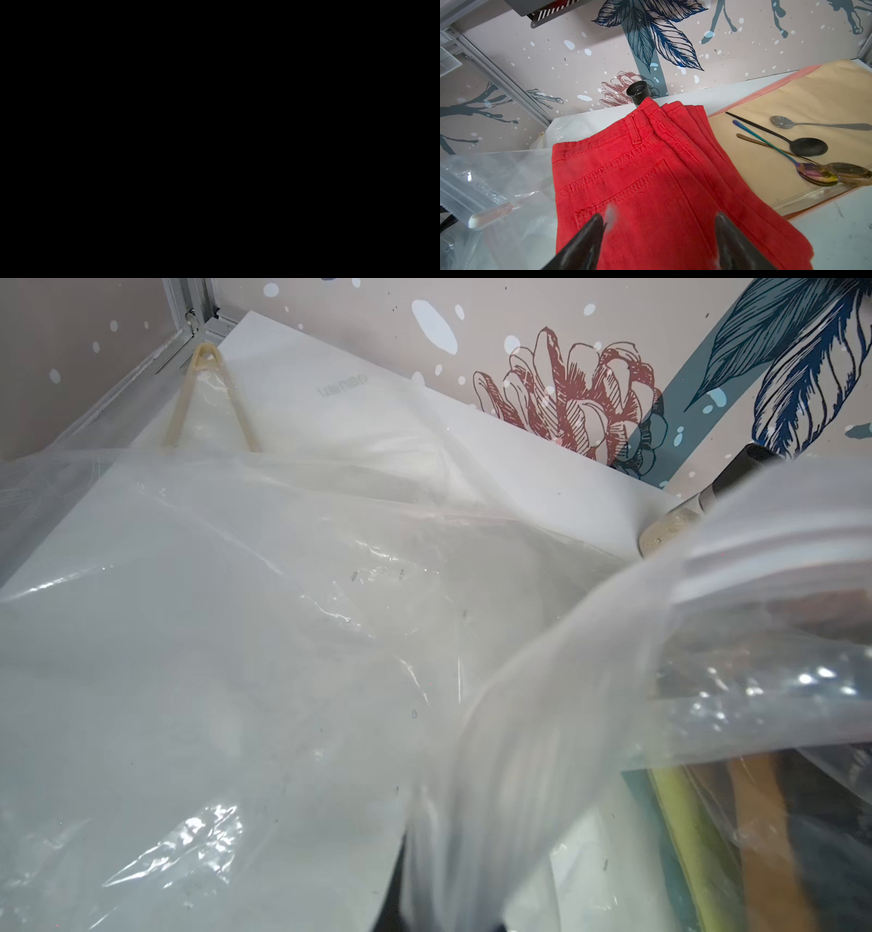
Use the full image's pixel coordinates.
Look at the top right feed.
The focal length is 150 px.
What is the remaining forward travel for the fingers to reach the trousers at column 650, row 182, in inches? 3.1 inches
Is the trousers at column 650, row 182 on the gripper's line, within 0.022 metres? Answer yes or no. No
